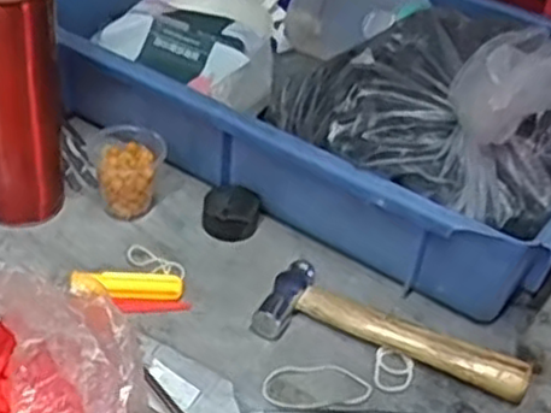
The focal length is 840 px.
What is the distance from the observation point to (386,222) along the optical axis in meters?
0.52

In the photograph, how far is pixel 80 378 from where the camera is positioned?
402mm

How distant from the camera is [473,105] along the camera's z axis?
473mm

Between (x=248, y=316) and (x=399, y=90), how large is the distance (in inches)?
6.56

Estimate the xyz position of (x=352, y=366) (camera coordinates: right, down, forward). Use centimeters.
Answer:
(4.4, 9.5, 49.5)

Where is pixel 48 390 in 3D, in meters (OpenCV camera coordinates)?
(-0.113, 0.092, 0.403)

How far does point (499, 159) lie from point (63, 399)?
28.6 cm

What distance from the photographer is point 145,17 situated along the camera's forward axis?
64.1 centimetres

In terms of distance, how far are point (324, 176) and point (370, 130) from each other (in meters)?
0.04

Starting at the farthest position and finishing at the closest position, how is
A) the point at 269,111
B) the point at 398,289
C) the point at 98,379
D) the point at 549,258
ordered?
the point at 269,111 → the point at 398,289 → the point at 549,258 → the point at 98,379

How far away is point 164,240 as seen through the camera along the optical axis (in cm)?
56.5

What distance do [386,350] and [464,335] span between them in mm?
55

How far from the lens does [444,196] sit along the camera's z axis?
50.1 cm

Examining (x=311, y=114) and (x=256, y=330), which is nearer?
(x=256, y=330)

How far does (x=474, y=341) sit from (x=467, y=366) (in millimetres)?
34

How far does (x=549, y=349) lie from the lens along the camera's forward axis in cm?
52.9

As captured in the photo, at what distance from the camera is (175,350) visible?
1.603 feet

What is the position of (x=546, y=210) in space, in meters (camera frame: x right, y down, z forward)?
(0.155, 0.003, 0.500)

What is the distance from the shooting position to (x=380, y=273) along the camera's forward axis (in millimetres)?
556

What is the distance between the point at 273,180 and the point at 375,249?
8.2 cm

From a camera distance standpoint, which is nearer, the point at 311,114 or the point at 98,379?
the point at 98,379

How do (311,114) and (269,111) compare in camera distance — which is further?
(269,111)

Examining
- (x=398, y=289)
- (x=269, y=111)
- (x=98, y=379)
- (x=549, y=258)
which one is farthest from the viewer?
(x=269, y=111)
